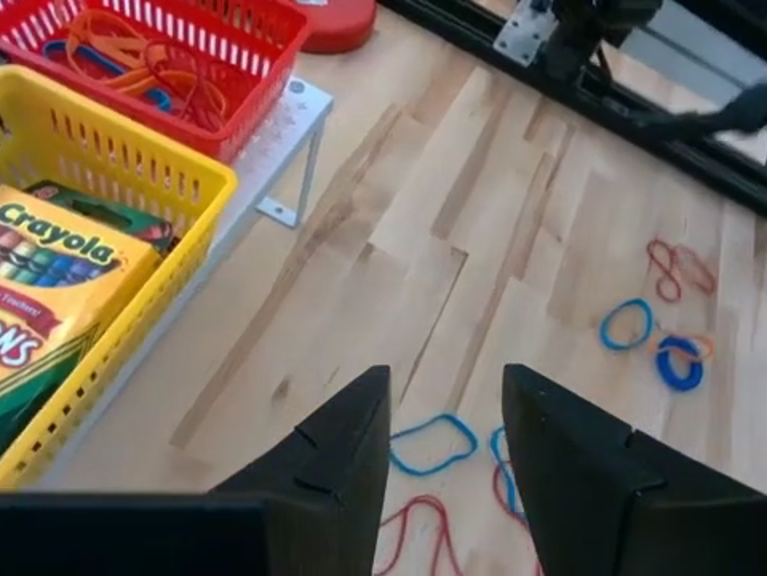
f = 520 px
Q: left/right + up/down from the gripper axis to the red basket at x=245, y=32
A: Go 104 mm left and 96 mm up.
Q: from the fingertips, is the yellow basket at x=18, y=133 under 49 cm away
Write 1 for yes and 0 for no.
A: 1
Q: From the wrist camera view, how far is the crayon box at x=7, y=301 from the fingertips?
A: I estimate 181 mm.
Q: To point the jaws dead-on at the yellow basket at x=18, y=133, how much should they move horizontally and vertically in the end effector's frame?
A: You'd move 186 mm left and 44 mm up.
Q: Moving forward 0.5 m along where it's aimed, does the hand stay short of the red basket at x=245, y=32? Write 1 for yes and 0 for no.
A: 0
